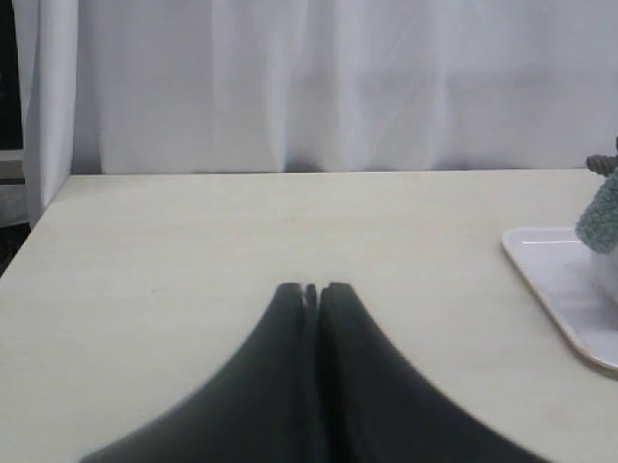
How far does the tray @ (563, 306) lie from the point of view of this shot, in cm? Digits only. Answer: 48.3
How far does the spot at (297, 185) lie from the point of view of this shot, in cm? Digits only. Answer: 68.8
How far does the spot at (483, 382) lie from the point of view of this shot, in cm? Digits only. Answer: 41.0
How far does the spot at (335, 111) lie from the point of view of this shot, in cm? Digits only. Answer: 67.6
How far does the spot at (162, 382) lie from the point of view of this shot, in cm? Digits only. Answer: 40.8
How far does the spot at (335, 334) lie from the point of view of this shot, in cm? Digits only. Answer: 9.4
